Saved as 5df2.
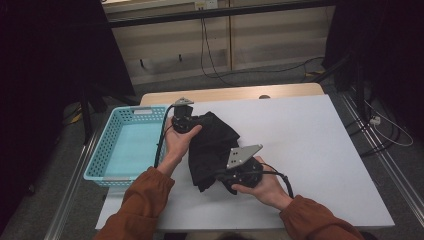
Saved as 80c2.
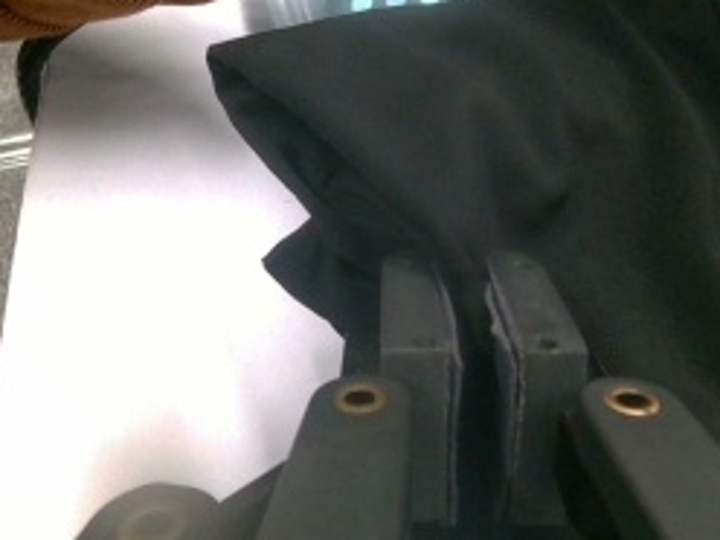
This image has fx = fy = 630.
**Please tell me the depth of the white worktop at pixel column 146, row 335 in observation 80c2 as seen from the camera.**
20.4 cm.

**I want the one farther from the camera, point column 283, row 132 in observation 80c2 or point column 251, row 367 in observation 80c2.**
Point column 251, row 367 in observation 80c2.

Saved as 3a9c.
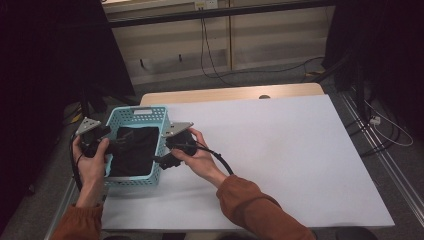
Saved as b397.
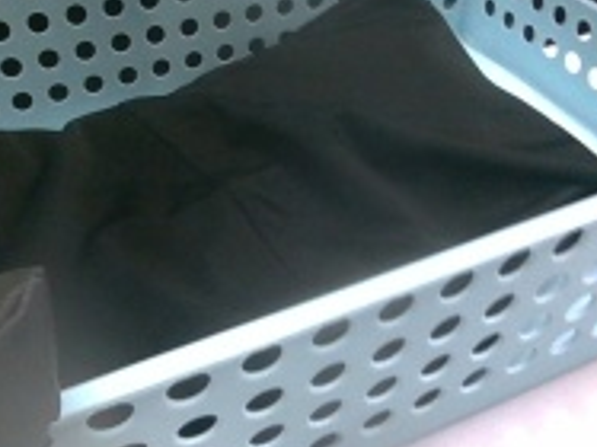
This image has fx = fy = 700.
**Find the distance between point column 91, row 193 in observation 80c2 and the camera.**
24.3 cm.

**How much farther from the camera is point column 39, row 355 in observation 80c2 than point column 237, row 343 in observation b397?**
8.2 cm.

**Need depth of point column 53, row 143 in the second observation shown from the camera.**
26.1 cm.

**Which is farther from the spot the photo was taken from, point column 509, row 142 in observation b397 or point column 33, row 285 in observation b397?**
Point column 509, row 142 in observation b397.

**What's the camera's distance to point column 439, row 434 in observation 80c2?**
7.9 cm.

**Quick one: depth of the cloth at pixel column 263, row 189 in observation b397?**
23.9 cm.

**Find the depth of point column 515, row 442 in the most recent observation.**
19.6 cm.

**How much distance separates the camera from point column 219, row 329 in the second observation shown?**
20.3 cm.

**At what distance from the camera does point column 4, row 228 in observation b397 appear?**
22.3 cm.

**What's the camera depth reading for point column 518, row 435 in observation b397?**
19.7 cm.

